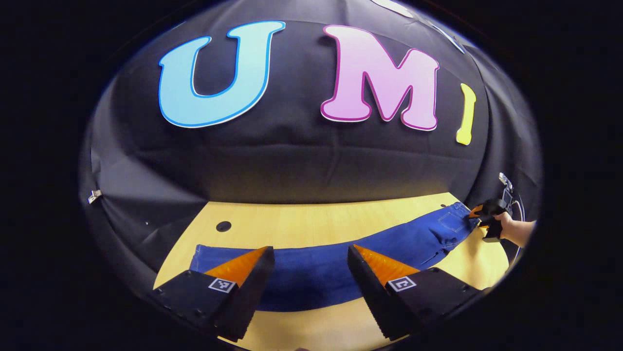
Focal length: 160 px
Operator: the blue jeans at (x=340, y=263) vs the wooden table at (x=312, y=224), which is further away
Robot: My answer is the wooden table.
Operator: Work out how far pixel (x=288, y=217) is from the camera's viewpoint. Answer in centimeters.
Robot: I'd estimate 49.7 centimeters.
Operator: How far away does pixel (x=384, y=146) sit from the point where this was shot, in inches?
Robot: The camera is 15.2 inches from pixel (x=384, y=146).
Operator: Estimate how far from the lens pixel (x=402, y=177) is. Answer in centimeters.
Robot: Roughly 47.3 centimeters from the viewpoint.
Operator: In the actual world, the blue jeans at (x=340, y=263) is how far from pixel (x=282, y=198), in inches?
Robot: That's roughly 11.7 inches.
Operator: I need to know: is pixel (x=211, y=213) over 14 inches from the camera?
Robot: Yes.
